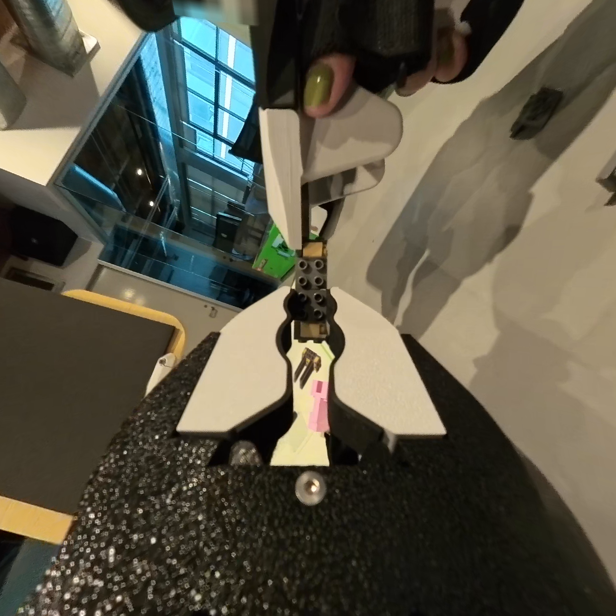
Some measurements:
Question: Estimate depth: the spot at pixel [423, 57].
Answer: 9.3 cm.

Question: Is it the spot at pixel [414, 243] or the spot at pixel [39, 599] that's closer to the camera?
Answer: The spot at pixel [39, 599].

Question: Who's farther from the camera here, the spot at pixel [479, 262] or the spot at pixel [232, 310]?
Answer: The spot at pixel [232, 310].

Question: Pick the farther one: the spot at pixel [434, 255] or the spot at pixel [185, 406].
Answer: The spot at pixel [434, 255].

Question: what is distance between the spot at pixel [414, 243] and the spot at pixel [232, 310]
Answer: 379.9 cm.

